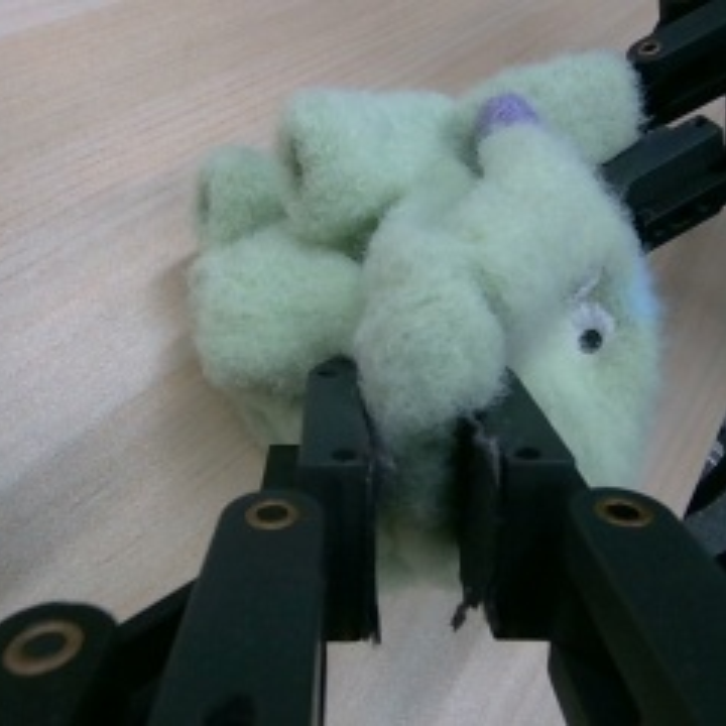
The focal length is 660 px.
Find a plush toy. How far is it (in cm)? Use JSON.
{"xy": [418, 243], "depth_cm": 8.5}
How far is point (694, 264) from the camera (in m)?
0.23
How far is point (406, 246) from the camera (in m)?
0.09
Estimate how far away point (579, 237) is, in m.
0.09
